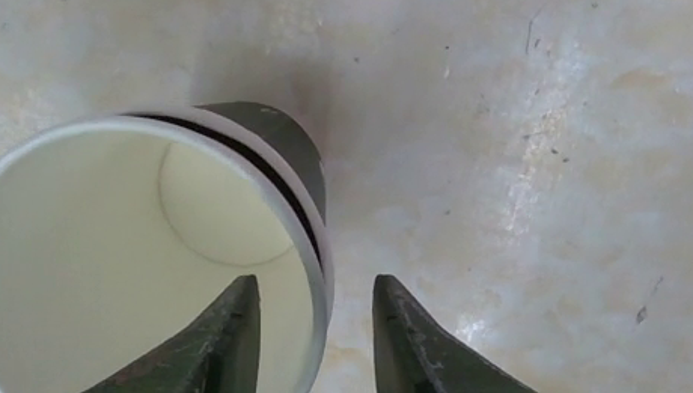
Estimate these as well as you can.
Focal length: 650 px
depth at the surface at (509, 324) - 28.0 cm.
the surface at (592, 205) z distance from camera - 26.5 cm.
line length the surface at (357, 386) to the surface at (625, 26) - 18.6 cm.
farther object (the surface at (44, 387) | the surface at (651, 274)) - The surface at (651, 274).
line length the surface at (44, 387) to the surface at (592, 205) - 20.8 cm.
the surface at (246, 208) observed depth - 26.4 cm.
